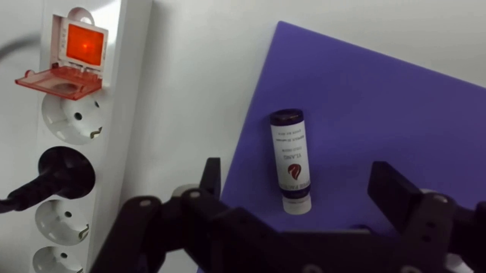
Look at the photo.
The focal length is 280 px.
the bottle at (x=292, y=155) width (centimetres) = 2.4
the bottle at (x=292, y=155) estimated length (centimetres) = 8.1
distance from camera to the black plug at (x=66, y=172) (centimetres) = 18.2
